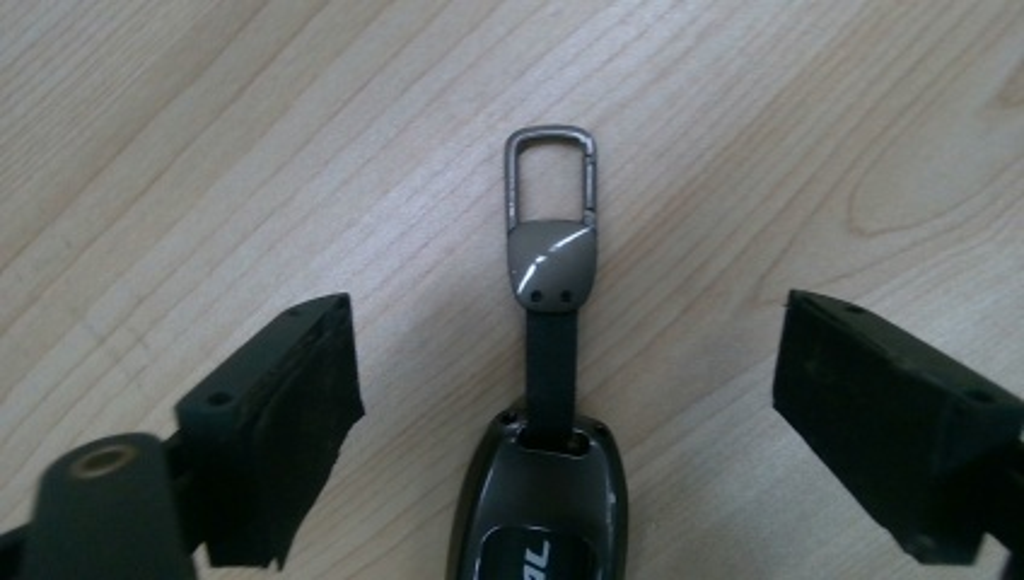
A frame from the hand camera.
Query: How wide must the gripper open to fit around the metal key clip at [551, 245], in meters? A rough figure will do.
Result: I'd put it at 0.02 meters.
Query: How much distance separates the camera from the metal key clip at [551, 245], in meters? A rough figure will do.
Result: It's about 0.12 meters away.
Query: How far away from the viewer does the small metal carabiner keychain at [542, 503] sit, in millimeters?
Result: 118 millimeters from the camera.
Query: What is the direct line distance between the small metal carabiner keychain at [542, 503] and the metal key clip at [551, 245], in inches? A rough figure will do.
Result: Roughly 2 inches.
